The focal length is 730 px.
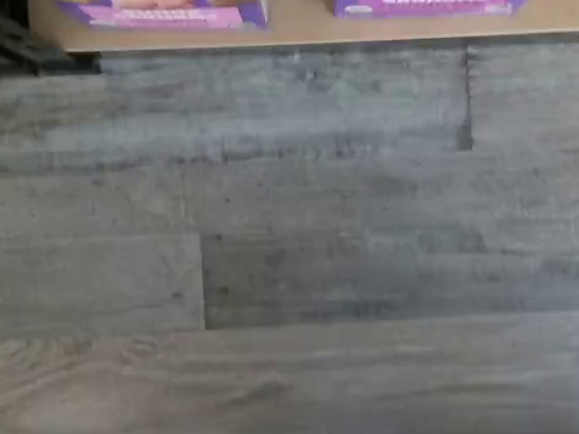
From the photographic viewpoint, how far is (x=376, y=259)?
634mm

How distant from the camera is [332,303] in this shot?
0.635 m

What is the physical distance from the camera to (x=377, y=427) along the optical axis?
2.077 feet

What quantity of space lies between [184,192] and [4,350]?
209 mm

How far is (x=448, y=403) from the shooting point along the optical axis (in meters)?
0.630

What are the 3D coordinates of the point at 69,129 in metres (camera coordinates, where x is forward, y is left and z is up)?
(0.648, 0.192, 0.077)

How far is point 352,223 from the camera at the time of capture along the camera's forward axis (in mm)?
635

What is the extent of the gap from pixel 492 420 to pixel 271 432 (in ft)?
0.622

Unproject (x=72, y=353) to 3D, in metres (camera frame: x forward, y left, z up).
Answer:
(0.648, 0.189, -0.119)

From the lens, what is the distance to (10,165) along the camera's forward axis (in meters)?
0.650

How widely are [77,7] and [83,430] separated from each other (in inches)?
14.23

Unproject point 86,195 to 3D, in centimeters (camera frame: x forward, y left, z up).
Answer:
(64.7, 17.7, 1.9)

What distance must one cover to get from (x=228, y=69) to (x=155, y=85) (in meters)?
0.065

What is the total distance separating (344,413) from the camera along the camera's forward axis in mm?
635

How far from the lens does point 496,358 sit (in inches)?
24.72

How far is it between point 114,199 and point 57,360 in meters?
0.149

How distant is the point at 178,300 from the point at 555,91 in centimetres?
37.2

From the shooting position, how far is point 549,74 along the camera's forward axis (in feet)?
2.061
